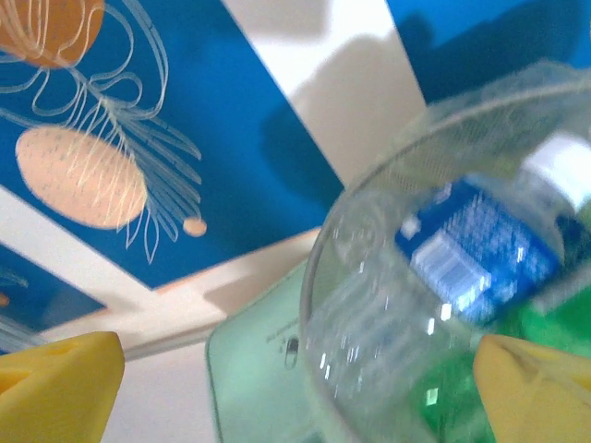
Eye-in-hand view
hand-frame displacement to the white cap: Right 11.4 cm, then up 2.6 cm, then forward 8.3 cm
